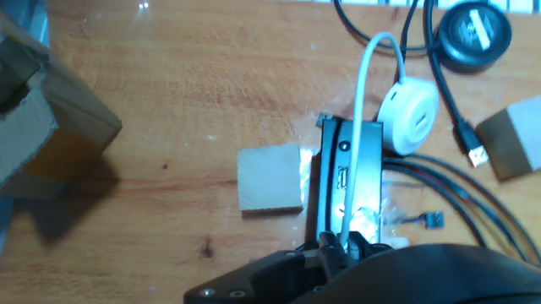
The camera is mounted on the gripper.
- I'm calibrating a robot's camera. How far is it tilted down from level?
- about 74 degrees
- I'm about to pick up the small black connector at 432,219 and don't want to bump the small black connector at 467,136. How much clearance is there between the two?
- about 49 millimetres
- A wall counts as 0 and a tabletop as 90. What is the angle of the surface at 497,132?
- about 5 degrees
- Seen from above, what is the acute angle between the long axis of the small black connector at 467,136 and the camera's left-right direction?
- about 70 degrees
